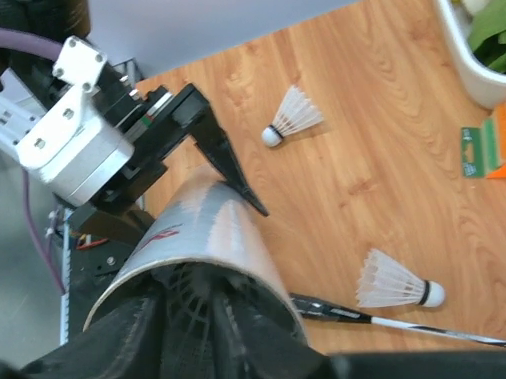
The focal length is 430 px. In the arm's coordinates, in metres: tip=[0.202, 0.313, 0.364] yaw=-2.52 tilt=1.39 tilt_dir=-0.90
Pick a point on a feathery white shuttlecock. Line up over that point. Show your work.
Feathery white shuttlecock: pixel (397, 281)
Going straight down, the gripper lands at: (174, 285)
Gap right in the picture ≈ 0.127 m
Gap up in the picture ≈ 0.107 m
Picture right, in the arm's axes = (cos(yaw), sin(yaw)) = (cos(-2.52), sin(-2.52)) = (-0.813, -0.582)
Picture up, in the arm's axes = (-sin(yaw), cos(yaw)) = (0.582, -0.813)
Move = gap right · picture right + gap up · picture up = 0.127 · (-0.813, -0.582) + 0.107 · (0.582, -0.813) = (-0.041, -0.161) m
Goal = tip + move = (0.202, 0.313) + (-0.041, -0.161) = (0.161, 0.152) m
Length of the move = √((-0.041)² + (-0.161)²) = 0.166 m
Lined up before moving (within 0.02 m)? 0.166 ≥ 0.02, so no
